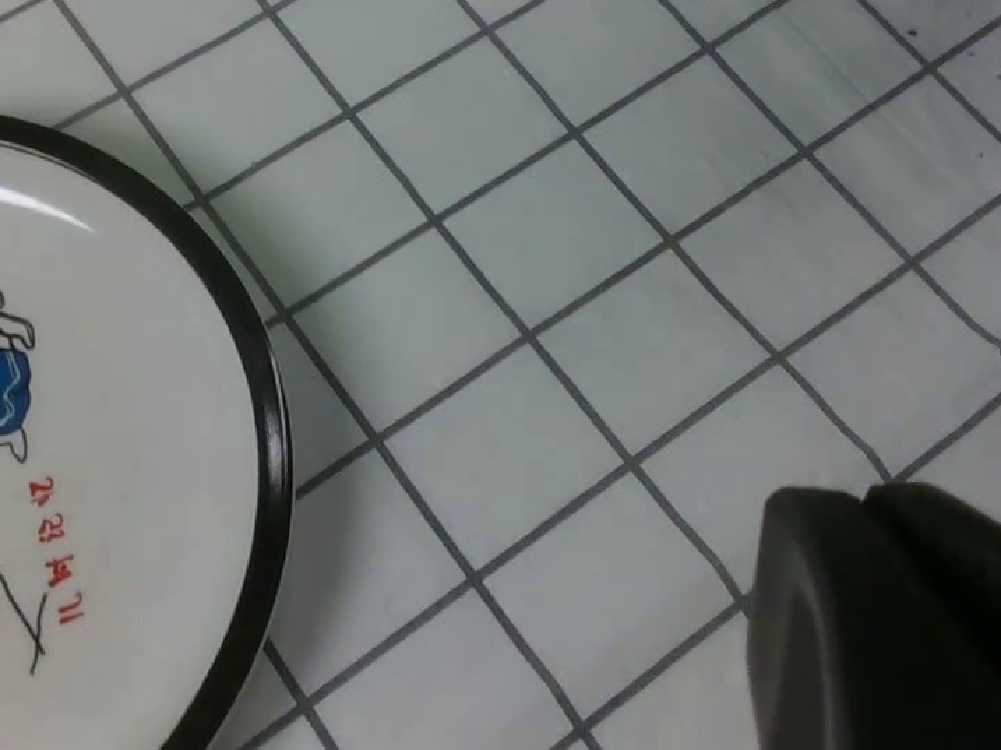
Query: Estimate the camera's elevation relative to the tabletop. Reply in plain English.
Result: The camera is at 298 millimeters.
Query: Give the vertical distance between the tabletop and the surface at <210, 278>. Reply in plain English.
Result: Its height is 22 millimeters.
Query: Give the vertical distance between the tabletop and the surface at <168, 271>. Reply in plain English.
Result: It's 16 millimeters up.
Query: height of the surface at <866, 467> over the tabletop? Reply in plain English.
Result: It's 0 millimeters up.
